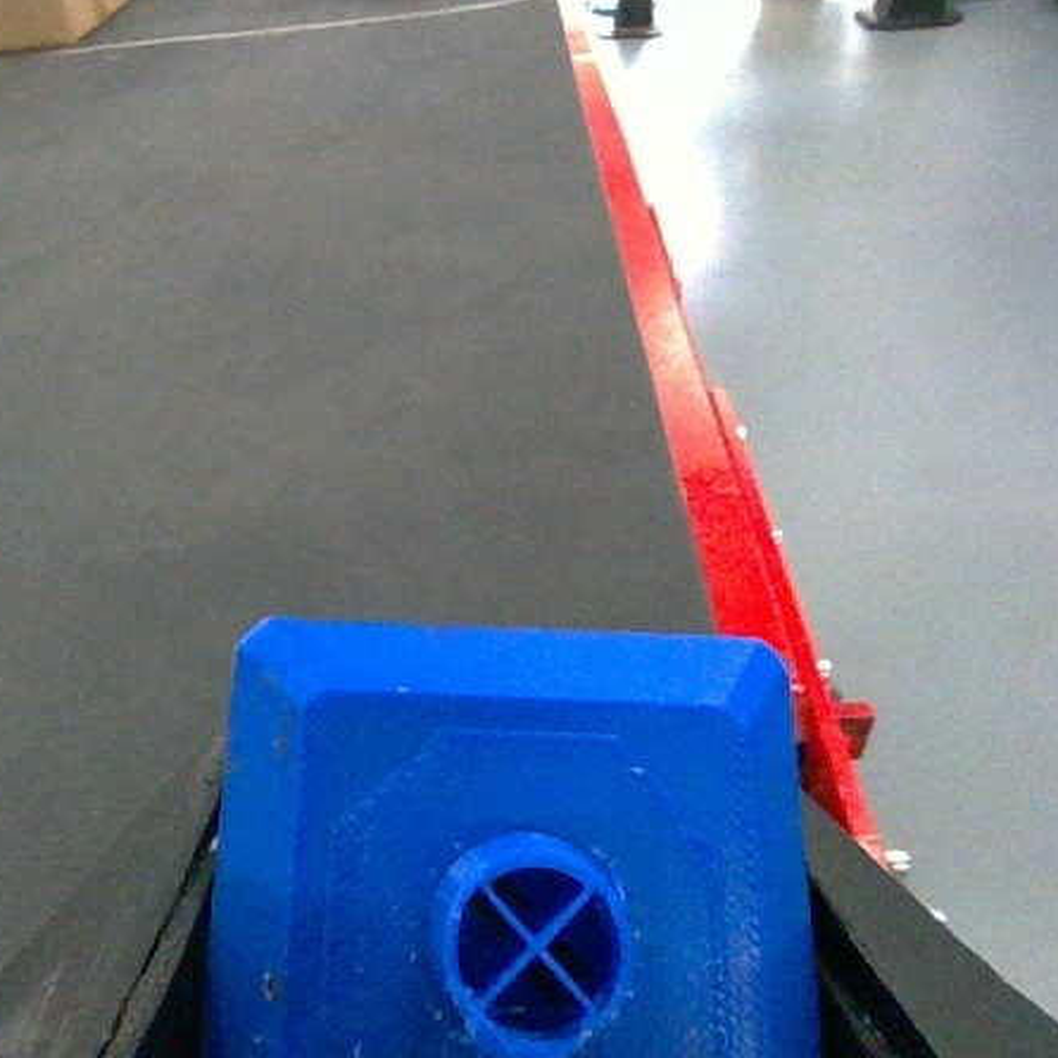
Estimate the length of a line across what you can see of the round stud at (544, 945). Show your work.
True size ≈ 1.3 cm
Edge pixels: (431, 945), (628, 945)
Apparent size = 628 - 431 = 197 px
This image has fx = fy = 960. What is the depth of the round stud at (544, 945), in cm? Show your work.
Depth = focal length * true size / apparent size = 960 * 1.3 / 197 = 6.3 cm
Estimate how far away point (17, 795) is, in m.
0.391
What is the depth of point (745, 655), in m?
0.072
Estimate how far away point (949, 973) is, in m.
0.063
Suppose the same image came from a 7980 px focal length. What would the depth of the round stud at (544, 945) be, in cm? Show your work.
Depth = focal length * true size / apparent size = 7980 * 1.3 / 197 = 52.7 cm
